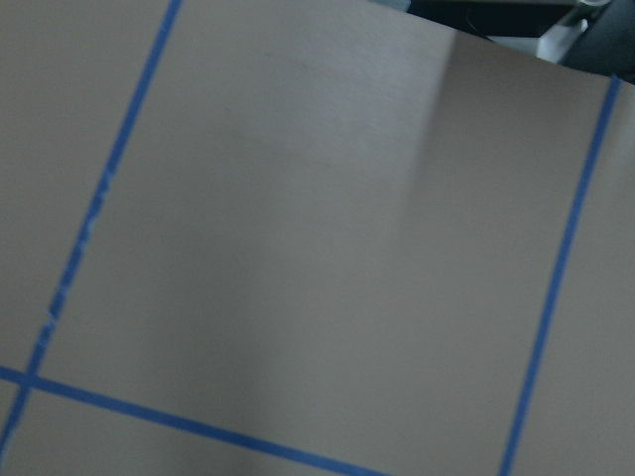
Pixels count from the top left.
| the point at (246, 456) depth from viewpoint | 37.5 cm. |
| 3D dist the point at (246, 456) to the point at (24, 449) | 17.5 cm. |
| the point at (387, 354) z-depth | 39.1 cm. |
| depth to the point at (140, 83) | 39.4 cm. |
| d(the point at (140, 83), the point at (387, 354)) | 31.4 cm. |
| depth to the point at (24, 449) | 36.1 cm. |
